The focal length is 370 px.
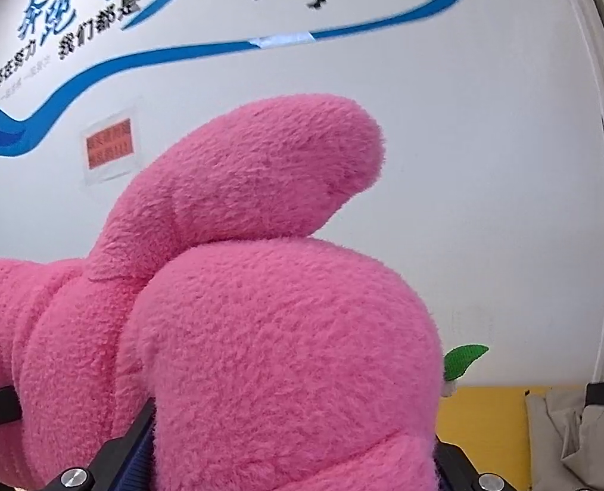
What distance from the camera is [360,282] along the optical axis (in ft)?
0.313

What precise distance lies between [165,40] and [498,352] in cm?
121.5

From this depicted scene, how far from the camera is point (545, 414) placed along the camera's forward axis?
571 mm

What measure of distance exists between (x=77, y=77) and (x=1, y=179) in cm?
70.0

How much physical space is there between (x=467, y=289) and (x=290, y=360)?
2.556 feet

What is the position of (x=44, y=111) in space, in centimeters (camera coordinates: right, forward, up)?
(-97.5, 110.1, 57.4)

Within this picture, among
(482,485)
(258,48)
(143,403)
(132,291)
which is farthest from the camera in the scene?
(258,48)

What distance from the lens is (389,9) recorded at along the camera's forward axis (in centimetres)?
70.6

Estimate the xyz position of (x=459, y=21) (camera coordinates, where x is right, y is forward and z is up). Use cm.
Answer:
(35.4, 65.9, 52.0)

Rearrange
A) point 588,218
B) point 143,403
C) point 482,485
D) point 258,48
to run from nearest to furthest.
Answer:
point 482,485 → point 143,403 → point 588,218 → point 258,48

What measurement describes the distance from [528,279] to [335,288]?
2.618 ft

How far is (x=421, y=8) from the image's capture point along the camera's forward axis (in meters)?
0.682

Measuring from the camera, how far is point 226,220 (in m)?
0.115

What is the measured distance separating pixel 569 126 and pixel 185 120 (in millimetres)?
943

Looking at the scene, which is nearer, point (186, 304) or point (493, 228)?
point (186, 304)

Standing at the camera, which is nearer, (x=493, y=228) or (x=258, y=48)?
(x=493, y=228)

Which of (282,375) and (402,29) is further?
(402,29)

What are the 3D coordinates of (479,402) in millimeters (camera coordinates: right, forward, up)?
(415, 708, -340)

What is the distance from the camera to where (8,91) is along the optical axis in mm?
1173

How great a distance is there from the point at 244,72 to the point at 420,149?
46.3 centimetres

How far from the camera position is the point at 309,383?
8.1 cm

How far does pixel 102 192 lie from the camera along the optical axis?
1.051 meters

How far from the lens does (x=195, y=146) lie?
12.5cm
